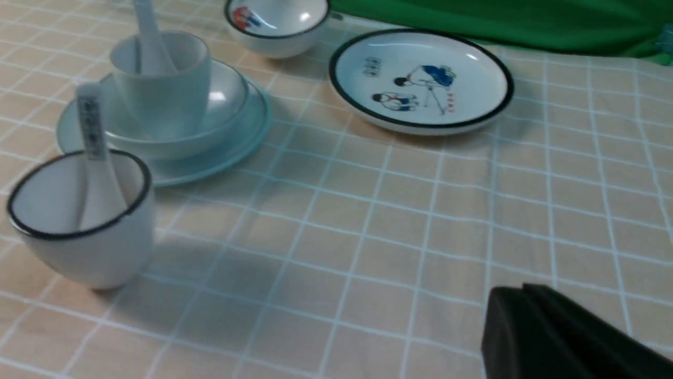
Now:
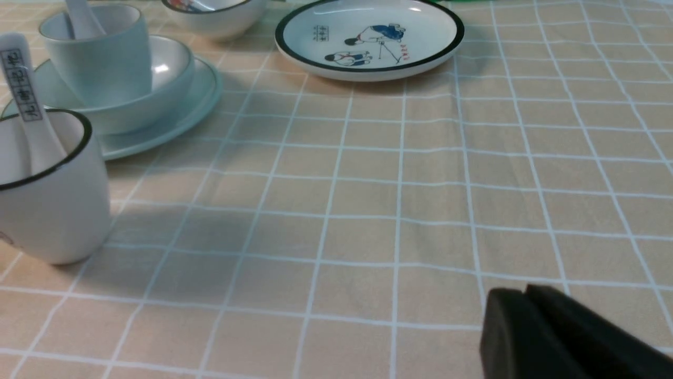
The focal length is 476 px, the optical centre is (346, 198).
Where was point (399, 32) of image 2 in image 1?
[449, 78]
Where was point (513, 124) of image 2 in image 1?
[542, 202]
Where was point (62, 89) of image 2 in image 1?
[119, 106]
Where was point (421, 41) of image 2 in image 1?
[469, 94]
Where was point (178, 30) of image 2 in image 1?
[234, 43]
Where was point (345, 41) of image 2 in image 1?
[394, 80]
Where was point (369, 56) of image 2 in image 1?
[415, 101]
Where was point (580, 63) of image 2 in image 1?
[621, 142]
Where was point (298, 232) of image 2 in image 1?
[321, 288]
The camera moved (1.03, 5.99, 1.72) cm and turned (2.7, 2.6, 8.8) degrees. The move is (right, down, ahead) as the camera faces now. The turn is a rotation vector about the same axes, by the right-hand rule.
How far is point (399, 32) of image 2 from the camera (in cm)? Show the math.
Match in image 1: (449, 78)
Lens distortion: small
Corrected for the turn = (449, 78) rotated by (-2.7, -2.6, -8.8) degrees = (408, 90)
Disparity in y = 90 - 32 = 58 px
Pixels from centre = 90 - 198 = -108 px
Depth = (focal length * move down - pixels from centre * move ahead) / disparity = (476 * 5.99 - (-108) * 1.72) / 58 = (2851.24 - (-185.76)) / 58 = 3037 / 58 = 52.4 cm
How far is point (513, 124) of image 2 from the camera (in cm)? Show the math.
Match in image 1: (542, 202)
Lens distortion: small
Corrected for the turn = (542, 202) rotated by (-2.7, -2.6, -8.8) degrees = (517, 196)
Disparity in y = 196 - 124 = 72 px
Pixels from centre = 196 - 198 = -2 px
Depth = (focal length * move down - pixels from centre * move ahead) / disparity = (476 * 5.99 - (-2) * 1.72) / 72 = (2851.24 - (-3.44)) / 72 = 2854.68 / 72 = 39.6 cm
